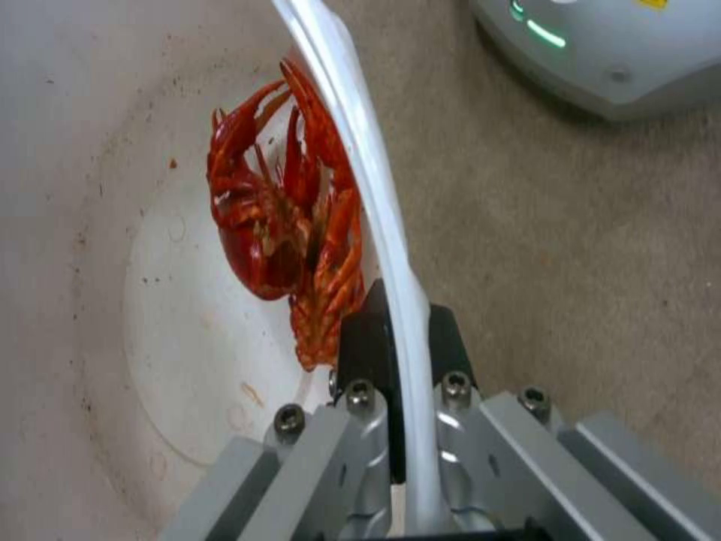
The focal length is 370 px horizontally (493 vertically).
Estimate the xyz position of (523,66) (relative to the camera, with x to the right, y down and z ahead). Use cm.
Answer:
(27.5, -26.0, 61.3)

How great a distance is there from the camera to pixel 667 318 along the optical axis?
59.5 centimetres

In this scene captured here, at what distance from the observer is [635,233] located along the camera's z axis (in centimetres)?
60.8

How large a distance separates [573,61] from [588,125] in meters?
0.161

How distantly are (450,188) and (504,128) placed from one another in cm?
12.6

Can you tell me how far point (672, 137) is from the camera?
23.10 inches

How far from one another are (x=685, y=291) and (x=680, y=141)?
18.2cm

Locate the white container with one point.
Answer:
(67, 225)

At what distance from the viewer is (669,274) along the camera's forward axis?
593 millimetres

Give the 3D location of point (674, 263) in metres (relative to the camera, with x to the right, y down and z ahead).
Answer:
(0.510, -0.011, 0.590)

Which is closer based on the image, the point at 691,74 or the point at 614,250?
the point at 691,74

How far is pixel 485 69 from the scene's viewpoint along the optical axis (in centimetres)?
68.6

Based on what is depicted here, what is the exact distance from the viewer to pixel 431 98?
0.727 metres

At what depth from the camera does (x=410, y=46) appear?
2.422 feet

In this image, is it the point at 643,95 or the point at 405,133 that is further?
the point at 405,133

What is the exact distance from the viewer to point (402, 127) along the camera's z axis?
756mm

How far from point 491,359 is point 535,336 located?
0.292ft
